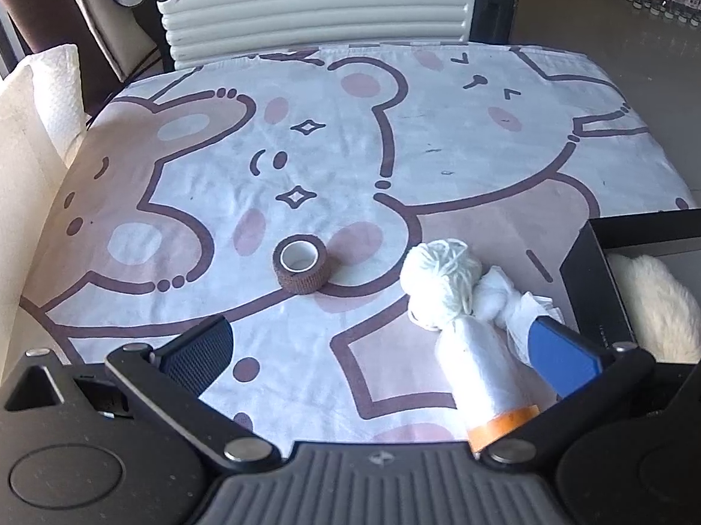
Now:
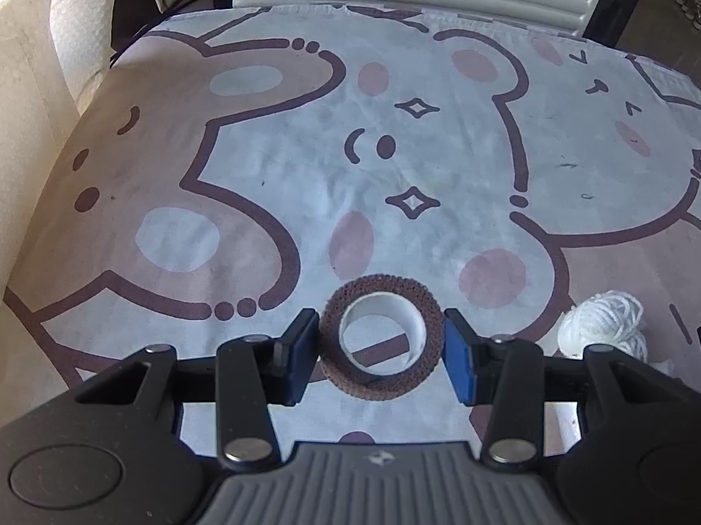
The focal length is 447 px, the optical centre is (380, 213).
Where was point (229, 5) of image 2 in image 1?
[172, 68]
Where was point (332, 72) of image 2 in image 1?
[245, 111]
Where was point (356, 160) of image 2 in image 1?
[257, 173]
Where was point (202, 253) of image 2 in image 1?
[151, 250]
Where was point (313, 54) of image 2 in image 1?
[232, 98]
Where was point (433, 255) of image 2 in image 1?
[308, 231]
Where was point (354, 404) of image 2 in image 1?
[245, 338]
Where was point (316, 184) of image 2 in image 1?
[228, 194]
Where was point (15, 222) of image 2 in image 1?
[25, 247]
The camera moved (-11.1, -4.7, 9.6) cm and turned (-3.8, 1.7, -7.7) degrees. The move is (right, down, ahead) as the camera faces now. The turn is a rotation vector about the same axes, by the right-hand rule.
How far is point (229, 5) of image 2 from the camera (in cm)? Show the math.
In image 1: (172, 68)
Lens distortion: too large to triangulate
Depth by eye ~ 47.5 cm
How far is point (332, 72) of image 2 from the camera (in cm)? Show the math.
In image 1: (245, 111)
Lens distortion: too large to triangulate
Depth by eye ~ 39.6 cm
